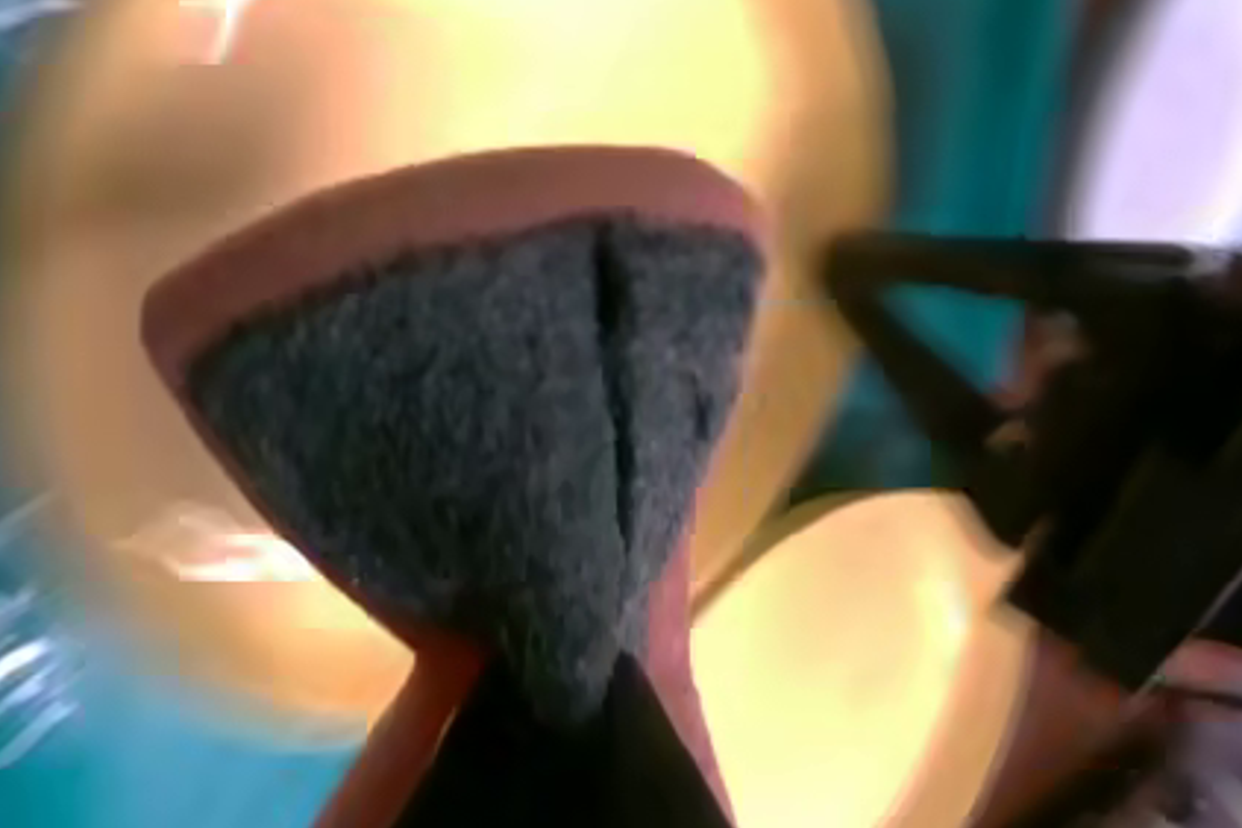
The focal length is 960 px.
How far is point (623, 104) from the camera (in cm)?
20.0
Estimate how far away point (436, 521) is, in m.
0.086
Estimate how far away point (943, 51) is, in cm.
25.2
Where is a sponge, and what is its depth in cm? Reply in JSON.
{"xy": [447, 347], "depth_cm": 8.4}
